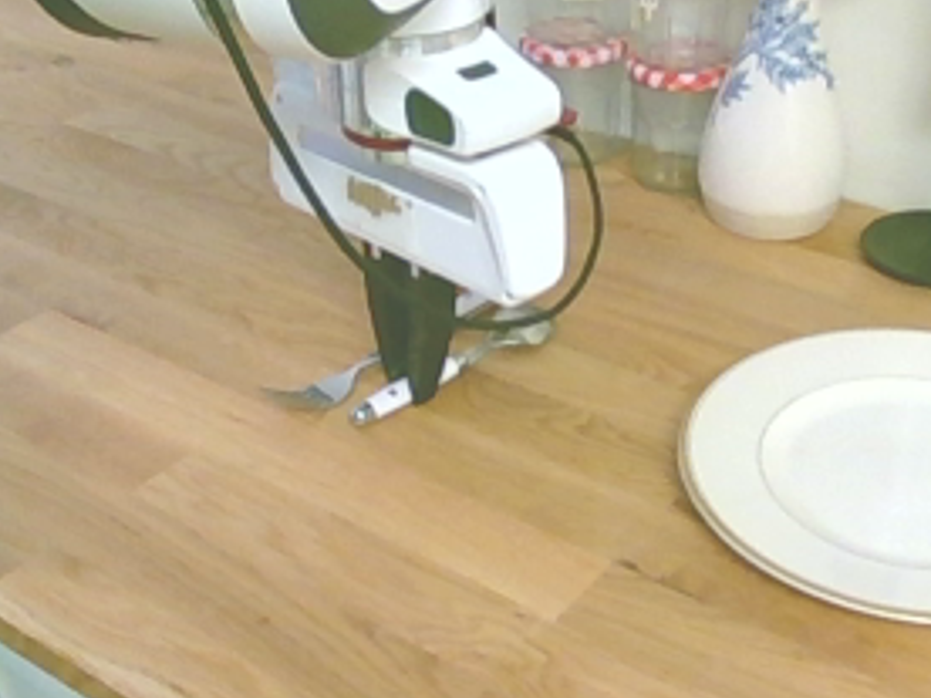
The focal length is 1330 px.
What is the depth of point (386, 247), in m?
0.721
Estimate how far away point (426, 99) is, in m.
0.614
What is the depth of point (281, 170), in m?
0.745
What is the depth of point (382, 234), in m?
0.706
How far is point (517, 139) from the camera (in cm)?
62.6
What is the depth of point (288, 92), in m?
0.710
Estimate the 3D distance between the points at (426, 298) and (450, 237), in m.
0.056
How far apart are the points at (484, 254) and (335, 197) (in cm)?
11.6
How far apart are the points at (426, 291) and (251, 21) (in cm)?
20.4
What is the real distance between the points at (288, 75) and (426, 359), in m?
0.168
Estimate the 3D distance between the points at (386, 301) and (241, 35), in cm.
21.7
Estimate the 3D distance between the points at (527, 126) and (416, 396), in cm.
19.3
